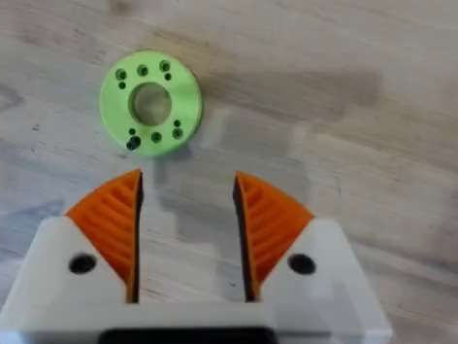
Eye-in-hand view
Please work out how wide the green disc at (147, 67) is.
About 9 centimetres.
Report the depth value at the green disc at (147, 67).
About 30 centimetres.
